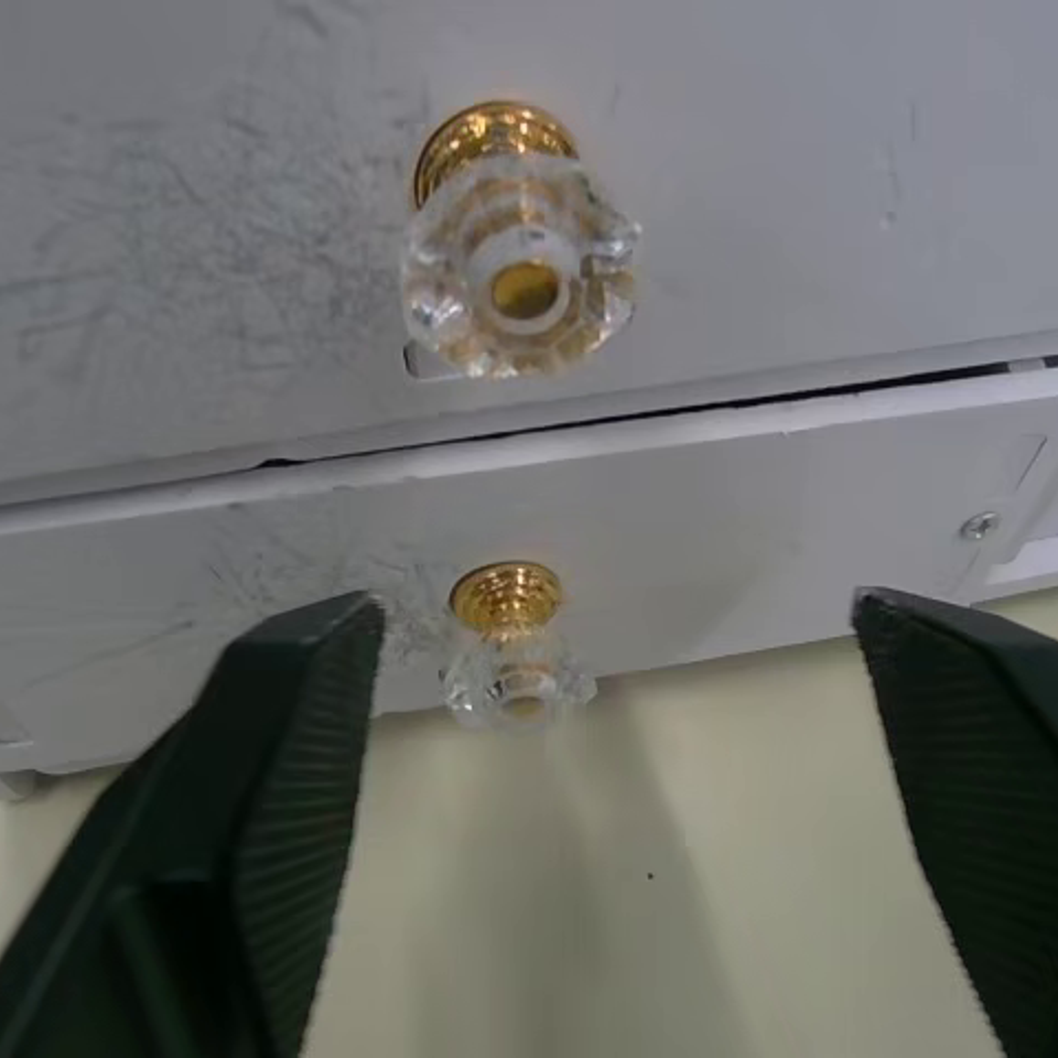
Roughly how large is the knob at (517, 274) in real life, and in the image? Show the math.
Physical size: about 2.1 cm
Edges: (511, 374), (529, 106)
Size in pixels = sqrt((529 - 511)^2 + (374 - 106)^2) = 269 px
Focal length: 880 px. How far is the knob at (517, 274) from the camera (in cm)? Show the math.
Depth = focal length * physical size / size in pixels = 880 * 2.1 / 269 = 6.9 cm
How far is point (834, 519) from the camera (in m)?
0.113
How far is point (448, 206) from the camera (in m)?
0.062
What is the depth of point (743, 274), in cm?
8.3
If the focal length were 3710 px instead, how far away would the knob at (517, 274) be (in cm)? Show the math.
Depth = focal length * physical size / size in pixels = 3710 * 2.1 / 269 = 29.0 cm
